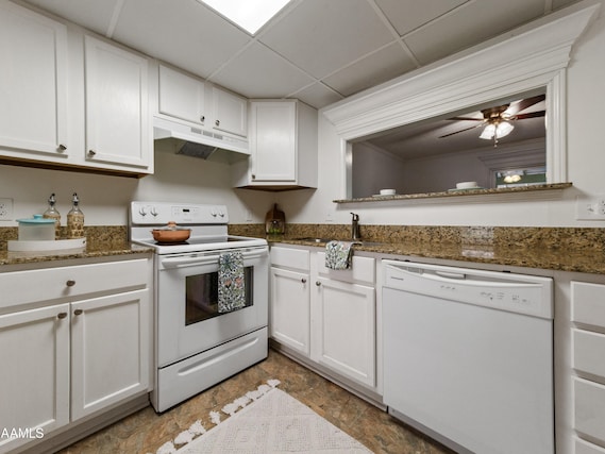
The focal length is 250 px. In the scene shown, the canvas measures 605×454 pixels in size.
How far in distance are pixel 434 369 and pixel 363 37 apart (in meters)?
1.85

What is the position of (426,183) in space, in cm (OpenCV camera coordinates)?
(234, -82, 498)

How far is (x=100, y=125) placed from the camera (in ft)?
4.75

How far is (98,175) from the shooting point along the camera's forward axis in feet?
5.46

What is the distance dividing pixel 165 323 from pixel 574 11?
2676 mm

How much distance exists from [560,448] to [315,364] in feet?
4.02

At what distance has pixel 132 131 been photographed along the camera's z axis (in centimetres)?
157

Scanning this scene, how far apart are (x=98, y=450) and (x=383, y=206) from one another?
2.23 m

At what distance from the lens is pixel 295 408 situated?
147cm

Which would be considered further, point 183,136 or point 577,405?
point 183,136

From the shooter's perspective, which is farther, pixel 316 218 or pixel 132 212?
pixel 316 218

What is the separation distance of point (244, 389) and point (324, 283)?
33.7 inches

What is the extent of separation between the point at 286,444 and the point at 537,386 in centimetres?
109

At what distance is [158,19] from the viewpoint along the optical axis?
1.35 metres

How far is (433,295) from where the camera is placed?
1.23m

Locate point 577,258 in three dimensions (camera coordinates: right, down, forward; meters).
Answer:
(1.14, 0.13, 1.12)

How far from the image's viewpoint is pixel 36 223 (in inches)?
49.7

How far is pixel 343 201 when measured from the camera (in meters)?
2.25

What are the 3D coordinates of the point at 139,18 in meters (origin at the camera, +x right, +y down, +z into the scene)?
(-0.89, -1.13, 1.34)

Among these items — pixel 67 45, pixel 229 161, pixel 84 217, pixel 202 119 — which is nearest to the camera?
pixel 67 45

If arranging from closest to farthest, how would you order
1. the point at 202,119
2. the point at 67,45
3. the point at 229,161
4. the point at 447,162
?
1. the point at 67,45
2. the point at 202,119
3. the point at 229,161
4. the point at 447,162

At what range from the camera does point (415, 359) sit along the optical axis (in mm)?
1304

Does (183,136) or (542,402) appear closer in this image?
(542,402)
